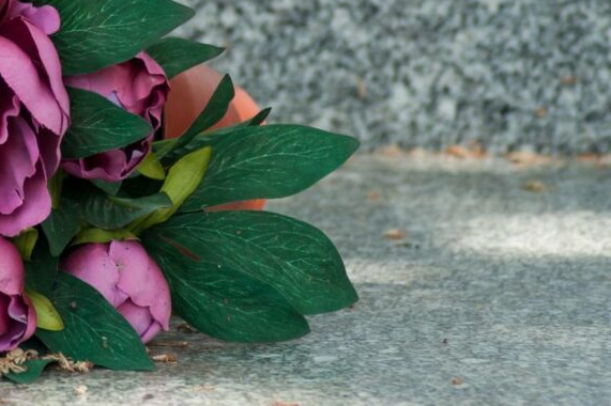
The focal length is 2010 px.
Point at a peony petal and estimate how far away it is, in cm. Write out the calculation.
Location: (31, 73)
Opposite edges: (6, 27), (63, 129)
Apparent size = √((63 - 6)² + (129 - 27)²) = 117 px
Real size ≈ 4.9 cm
Depth = focal length × real size / apparent size = 2010 × 4.9 / 117 = 84.2 cm
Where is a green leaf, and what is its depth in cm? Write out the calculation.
Location: (262, 254)
Opposite edges: (149, 230), (354, 289)
Apparent size = √((354 - 149)² + (289 - 230)²) = 213 px
Real size ≈ 9.6 cm
Depth = focal length × real size / apparent size = 2010 × 9.6 / 213 = 90.6 cm
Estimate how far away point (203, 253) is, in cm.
90.3
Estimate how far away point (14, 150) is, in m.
0.85
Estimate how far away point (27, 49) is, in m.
0.84
